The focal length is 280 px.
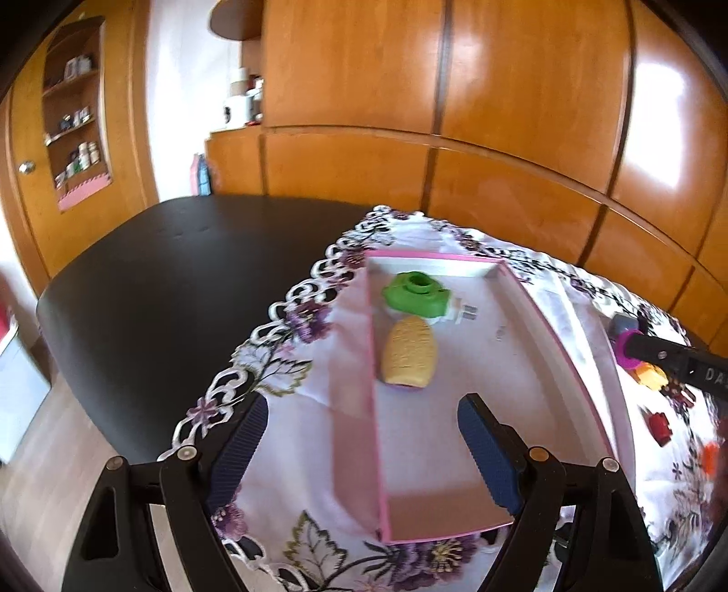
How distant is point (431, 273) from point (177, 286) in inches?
13.10

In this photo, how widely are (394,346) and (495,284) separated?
0.197m

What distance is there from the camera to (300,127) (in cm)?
48.2

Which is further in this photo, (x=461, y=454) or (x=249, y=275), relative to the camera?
(x=249, y=275)

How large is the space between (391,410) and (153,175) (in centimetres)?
191.1

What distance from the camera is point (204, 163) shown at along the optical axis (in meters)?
0.673

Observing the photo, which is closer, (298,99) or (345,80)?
(345,80)

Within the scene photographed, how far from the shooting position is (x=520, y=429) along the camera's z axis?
186 millimetres

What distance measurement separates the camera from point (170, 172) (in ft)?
3.917

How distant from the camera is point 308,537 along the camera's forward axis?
0.130m

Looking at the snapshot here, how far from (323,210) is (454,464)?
18.65 inches

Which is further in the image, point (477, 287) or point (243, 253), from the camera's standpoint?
point (243, 253)

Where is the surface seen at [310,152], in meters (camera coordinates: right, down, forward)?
(-0.108, -0.351, 0.512)

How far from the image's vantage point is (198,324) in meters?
0.263

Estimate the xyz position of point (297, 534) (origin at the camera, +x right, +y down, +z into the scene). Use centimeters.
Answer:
(-3.9, 13.3, 13.1)

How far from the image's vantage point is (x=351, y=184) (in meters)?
0.537

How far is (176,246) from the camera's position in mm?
399

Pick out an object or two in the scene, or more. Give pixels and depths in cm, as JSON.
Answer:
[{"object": "pink-rimmed white tray", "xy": [500, 364], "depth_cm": 23.6}, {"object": "cloth", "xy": [290, 401], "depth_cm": 20.4}, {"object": "dark table", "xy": [174, 282], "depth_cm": 32.1}]
